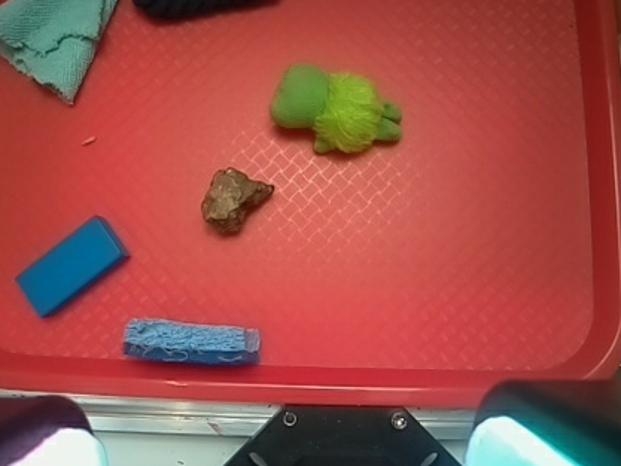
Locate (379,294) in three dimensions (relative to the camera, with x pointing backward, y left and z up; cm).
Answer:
(-29.5, -4.1, -3.6)

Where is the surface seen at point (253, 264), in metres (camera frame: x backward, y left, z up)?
(-0.293, 0.034, -0.019)

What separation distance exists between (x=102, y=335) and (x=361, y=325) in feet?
0.509

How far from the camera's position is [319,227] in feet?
0.978

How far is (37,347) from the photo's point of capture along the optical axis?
0.919ft

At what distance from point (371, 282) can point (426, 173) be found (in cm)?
7.5

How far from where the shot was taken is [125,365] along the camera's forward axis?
0.279 metres

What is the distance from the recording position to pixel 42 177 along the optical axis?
294mm

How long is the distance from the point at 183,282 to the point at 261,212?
0.063m

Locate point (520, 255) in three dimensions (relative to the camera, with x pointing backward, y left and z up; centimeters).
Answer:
(-30.2, -12.7, -1.3)

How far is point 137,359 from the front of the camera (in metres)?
0.285

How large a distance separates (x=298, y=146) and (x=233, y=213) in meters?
0.063

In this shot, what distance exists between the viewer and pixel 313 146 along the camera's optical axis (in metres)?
0.300

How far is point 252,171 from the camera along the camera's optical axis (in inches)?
11.82

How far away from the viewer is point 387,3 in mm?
318

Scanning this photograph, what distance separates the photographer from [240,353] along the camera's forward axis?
0.874 feet

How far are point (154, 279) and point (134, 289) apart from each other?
0.013 meters

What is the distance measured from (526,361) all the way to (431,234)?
9.4 centimetres
